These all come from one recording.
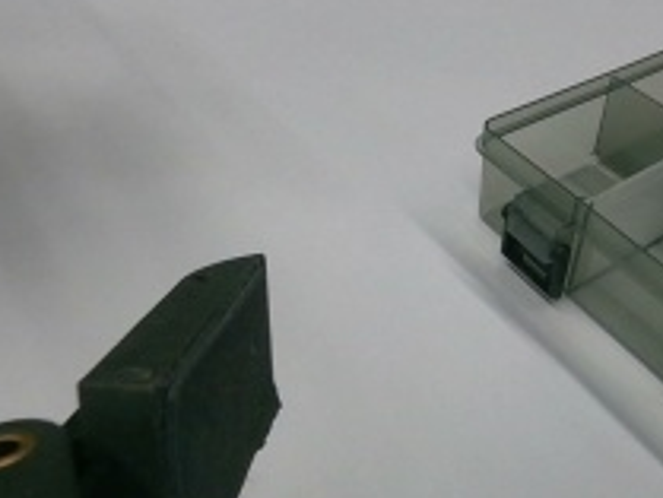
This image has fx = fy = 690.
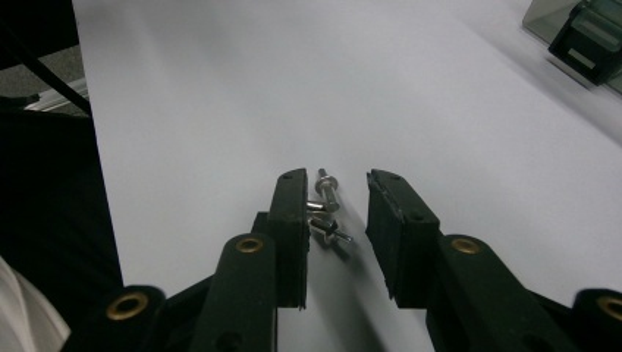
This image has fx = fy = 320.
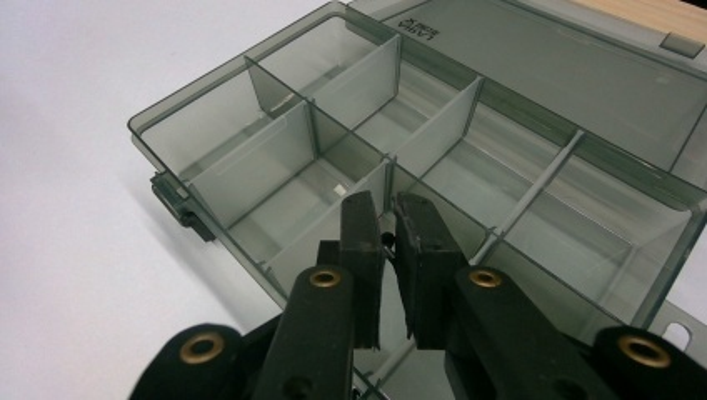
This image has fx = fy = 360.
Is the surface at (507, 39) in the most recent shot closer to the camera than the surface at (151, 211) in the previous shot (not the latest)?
No.

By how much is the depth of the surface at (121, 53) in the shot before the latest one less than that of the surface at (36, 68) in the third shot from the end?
6.7 inches.

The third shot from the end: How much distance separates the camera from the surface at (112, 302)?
9.4 inches.

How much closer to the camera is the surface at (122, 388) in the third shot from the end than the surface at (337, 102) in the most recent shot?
4.2 inches.

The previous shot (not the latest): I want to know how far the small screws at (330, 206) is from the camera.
4.6 inches.

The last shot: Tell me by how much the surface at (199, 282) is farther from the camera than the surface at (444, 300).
3.3 inches.

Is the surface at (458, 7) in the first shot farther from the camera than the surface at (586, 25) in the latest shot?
Yes.

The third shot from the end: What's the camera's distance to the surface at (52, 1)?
15.6 inches.

